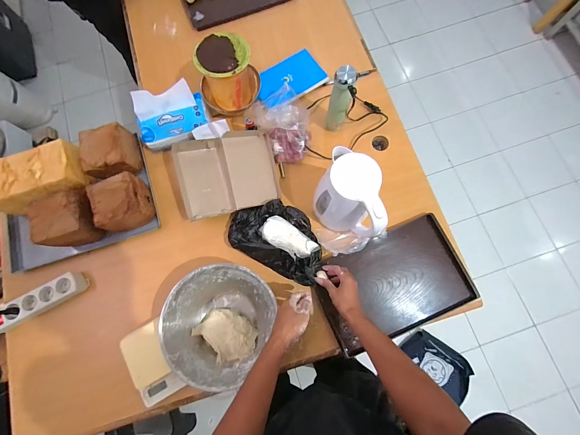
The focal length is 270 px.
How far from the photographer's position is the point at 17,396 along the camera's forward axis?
2.071 feet

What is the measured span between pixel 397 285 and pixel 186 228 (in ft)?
1.893

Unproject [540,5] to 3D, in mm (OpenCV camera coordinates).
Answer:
(1379, -1165, 1485)

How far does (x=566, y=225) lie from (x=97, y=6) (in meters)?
2.187

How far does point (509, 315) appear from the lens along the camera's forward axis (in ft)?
4.254

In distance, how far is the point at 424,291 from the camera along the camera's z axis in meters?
0.676

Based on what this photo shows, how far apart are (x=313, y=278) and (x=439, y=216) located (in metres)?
0.363

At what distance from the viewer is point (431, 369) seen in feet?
4.087

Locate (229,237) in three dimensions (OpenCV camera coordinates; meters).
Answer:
(-0.157, 0.052, 0.699)

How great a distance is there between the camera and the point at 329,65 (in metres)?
0.815

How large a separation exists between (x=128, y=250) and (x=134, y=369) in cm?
29.2

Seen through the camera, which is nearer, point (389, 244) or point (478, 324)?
point (389, 244)

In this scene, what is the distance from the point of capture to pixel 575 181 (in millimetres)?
1358

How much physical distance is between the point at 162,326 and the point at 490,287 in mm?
1501

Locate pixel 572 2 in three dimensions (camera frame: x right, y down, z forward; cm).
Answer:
(139.9, -106.4, 133.2)

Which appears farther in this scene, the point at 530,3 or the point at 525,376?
the point at 530,3

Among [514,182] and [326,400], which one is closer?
[326,400]

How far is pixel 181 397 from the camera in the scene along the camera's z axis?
63.9cm

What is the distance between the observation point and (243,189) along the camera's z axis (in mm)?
719

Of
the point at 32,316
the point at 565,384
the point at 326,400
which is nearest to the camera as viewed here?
the point at 326,400

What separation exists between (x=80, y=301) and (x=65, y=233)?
0.187 metres

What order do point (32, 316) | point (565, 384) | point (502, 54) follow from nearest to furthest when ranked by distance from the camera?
1. point (32, 316)
2. point (565, 384)
3. point (502, 54)

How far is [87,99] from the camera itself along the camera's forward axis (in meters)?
1.583
